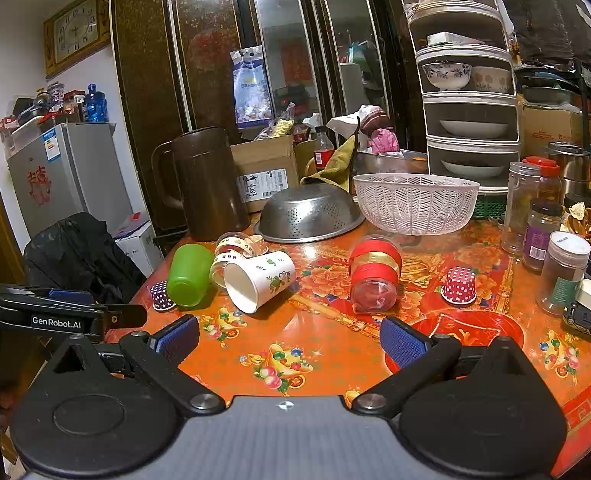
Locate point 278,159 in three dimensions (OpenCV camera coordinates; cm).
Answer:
(-4.4, -21.3, 73.3)

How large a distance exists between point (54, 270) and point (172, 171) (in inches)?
29.37

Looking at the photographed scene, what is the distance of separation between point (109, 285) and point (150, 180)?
0.519 m

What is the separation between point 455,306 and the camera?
11.94 inches

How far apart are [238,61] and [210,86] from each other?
0.164 m

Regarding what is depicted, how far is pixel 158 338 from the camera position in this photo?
9.1cm

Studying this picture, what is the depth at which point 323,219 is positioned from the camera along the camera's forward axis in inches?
21.99

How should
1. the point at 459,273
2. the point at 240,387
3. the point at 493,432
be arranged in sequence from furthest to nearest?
the point at 459,273 → the point at 240,387 → the point at 493,432

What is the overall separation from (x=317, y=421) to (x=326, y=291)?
1.116ft

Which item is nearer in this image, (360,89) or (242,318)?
(242,318)

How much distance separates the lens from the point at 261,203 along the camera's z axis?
2.534ft

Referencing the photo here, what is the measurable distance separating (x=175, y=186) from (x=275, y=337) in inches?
19.44

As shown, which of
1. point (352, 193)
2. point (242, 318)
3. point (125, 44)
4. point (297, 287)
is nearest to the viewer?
point (242, 318)

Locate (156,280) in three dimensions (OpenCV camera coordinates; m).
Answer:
(-0.266, 0.076, 0.493)

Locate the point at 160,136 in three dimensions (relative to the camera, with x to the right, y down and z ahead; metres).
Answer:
(-0.600, -0.471, 1.115)

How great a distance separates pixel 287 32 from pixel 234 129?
0.503 m

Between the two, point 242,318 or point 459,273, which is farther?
point 242,318

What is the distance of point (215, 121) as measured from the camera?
1.101 m

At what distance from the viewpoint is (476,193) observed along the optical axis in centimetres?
39.9

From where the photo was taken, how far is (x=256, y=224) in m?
0.677

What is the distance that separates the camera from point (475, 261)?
0.382m

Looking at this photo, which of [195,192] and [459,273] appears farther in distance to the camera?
[195,192]

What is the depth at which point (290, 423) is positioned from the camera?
1.94 inches
